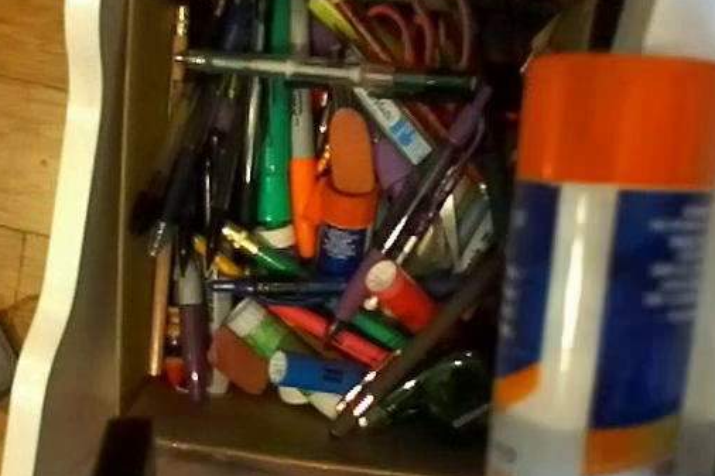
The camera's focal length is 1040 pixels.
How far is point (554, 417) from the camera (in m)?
0.180
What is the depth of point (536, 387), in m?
0.182
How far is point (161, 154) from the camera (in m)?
0.514
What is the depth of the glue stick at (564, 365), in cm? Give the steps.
True size ≈ 3.2 cm
Opposite edges: (496, 358), (687, 379)
Apparent size = √((687 − 496)² + (379 − 358)²) = 192 px
Depth = focal length × true size ÷ apparent size = 1040 × 3.2 ÷ 192 = 17.3 cm
